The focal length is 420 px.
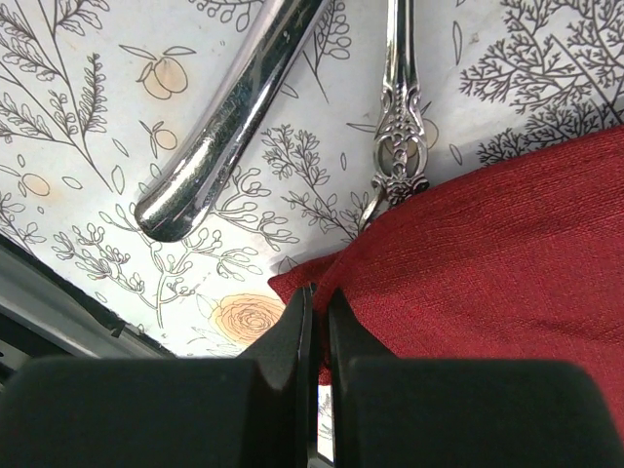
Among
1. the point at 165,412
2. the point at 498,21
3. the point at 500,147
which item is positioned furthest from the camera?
the point at 500,147

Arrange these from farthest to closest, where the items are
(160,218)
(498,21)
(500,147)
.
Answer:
1. (160,218)
2. (500,147)
3. (498,21)

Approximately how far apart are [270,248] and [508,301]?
0.284 feet

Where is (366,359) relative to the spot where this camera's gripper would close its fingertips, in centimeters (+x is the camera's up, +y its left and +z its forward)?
(1.0, -0.1, -11.4)

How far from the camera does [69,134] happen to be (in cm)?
13.0

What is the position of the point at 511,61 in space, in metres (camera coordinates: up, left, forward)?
(0.042, -0.048, 0.100)

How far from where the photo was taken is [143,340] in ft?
0.71

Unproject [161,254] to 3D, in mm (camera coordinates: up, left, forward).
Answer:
(-8, 57, 160)

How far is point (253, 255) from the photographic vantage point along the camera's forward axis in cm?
15.5

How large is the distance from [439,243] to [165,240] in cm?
9.3

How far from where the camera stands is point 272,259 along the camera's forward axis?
0.509 feet

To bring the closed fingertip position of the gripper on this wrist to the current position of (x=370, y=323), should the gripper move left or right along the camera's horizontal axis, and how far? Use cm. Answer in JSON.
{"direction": "right", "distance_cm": 1.9}

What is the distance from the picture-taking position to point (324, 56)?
10.5 cm

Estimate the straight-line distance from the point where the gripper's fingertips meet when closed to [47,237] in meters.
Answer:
0.11

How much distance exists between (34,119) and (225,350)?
12.2 centimetres

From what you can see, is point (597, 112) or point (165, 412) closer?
point (165, 412)

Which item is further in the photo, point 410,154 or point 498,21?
point 410,154

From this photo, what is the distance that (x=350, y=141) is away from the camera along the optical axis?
0.12 metres

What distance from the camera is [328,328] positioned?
10.5cm

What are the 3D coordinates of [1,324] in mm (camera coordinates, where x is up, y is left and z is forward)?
(-43, 149, 205)

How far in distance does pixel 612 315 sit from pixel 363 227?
9.6 cm

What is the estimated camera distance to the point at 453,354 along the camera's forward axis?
6.54 inches

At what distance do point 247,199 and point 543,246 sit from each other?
0.312 ft

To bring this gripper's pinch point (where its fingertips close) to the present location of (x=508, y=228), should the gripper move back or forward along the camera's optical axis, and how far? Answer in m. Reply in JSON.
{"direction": "back", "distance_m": 0.023}

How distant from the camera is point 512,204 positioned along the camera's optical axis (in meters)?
0.12

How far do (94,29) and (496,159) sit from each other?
0.369 ft

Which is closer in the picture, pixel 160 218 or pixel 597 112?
pixel 597 112
